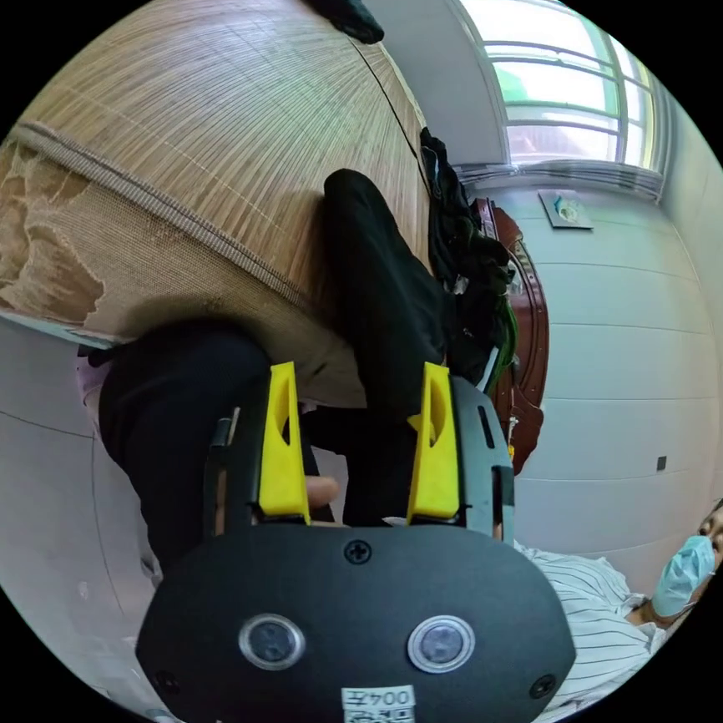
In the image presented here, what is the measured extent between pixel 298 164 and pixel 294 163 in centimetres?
1.3

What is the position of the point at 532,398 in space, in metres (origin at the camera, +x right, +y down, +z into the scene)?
(2.191, 0.457, 2.507)

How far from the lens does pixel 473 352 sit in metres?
1.718

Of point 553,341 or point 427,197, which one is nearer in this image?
point 427,197

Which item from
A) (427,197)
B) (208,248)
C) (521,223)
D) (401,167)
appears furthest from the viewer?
(521,223)

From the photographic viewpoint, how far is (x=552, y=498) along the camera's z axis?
209.6 cm

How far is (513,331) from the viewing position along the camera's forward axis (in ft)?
6.050

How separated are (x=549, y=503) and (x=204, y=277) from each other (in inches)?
148.52

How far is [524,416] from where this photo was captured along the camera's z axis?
2463 mm

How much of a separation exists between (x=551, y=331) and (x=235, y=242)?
3821mm

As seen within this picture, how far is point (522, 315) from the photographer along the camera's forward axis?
2846 mm

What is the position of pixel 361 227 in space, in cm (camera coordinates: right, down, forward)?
(0.1, -23.3, 37.1)

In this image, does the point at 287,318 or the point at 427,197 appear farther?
the point at 427,197

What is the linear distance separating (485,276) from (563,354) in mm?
2351

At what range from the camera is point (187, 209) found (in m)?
0.189

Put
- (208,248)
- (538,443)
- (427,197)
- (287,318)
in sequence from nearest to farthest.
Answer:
(208,248)
(287,318)
(427,197)
(538,443)

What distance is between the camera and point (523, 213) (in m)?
3.364

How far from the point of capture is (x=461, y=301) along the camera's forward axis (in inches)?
63.46

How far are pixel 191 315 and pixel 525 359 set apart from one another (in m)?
3.400

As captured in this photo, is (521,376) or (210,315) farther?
(521,376)

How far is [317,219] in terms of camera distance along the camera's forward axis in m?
0.393

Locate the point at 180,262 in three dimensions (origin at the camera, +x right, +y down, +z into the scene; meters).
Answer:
(-0.218, -0.121, 0.219)

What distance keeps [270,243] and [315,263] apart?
0.101m
